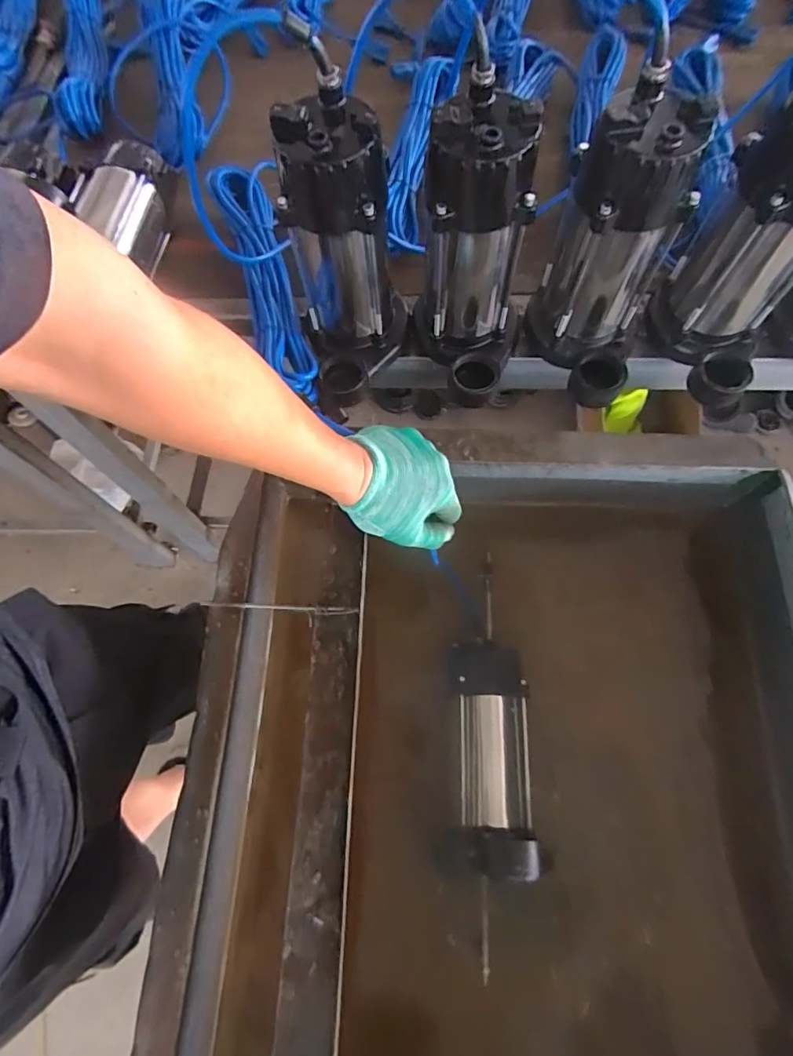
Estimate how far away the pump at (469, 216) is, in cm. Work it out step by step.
Edges: (490, 66), (463, 403)
Actual size: about 32.9 cm
Size in the image = sqrt((490 - 463)^2 + (403 - 66)^2) = 338 px
Focal length: about 500 px
Depth = focal length * actual size / size in the image = 500 * 32.9 / 338 = 48.7 cm
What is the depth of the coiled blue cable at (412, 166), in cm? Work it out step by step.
Edges: (434, 56), (397, 250)
Actual size: about 26.9 cm
Size in the image = sqrt((434 - 397)^2 + (250 - 56)^2) = 197 px
Depth = focal length * actual size / size in the image = 500 * 26.9 / 197 = 68.3 cm
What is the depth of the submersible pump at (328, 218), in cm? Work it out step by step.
Edges: (300, 20), (354, 403)
Actual size: about 38.3 cm
Size in the image = sqrt((354 - 300)^2 + (403 - 20)^2) = 387 px
Depth = focal length * actual size / size in the image = 500 * 38.3 / 387 = 49.5 cm
